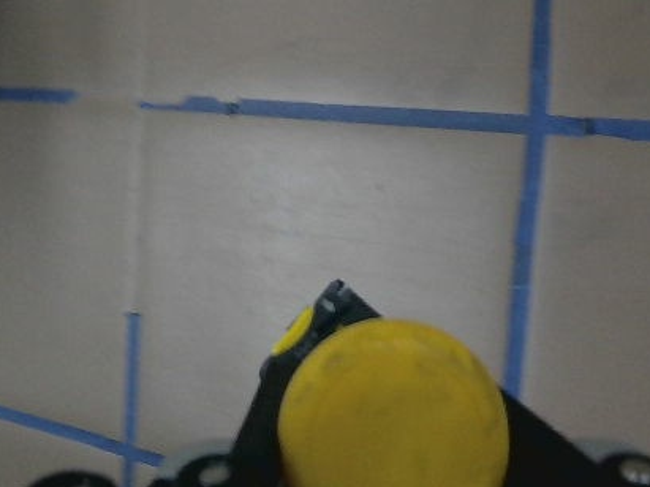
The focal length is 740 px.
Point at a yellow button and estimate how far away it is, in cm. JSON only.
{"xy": [393, 422], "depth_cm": 11.9}
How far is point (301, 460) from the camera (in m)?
0.120
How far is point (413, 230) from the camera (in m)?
0.403
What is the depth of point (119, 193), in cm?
48.8
